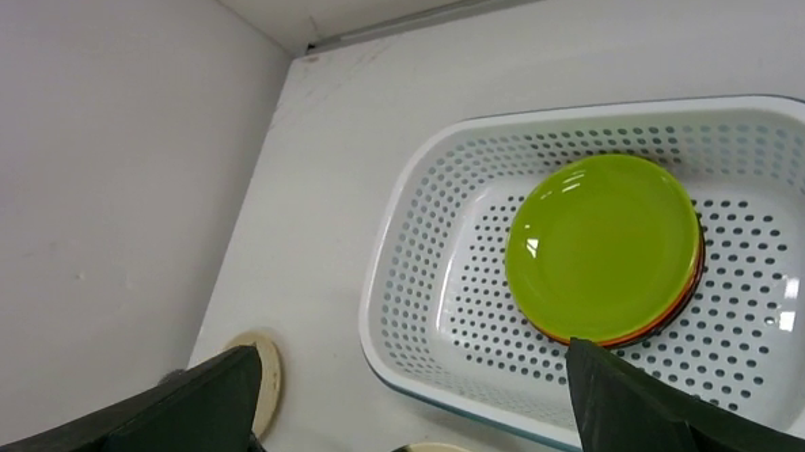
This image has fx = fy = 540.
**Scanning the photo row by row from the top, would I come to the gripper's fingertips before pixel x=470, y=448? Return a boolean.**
true

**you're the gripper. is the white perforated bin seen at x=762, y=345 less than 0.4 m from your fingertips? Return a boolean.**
true

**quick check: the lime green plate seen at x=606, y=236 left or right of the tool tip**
right

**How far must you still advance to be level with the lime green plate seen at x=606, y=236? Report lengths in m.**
roughly 0.216 m

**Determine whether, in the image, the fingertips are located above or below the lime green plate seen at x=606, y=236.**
below

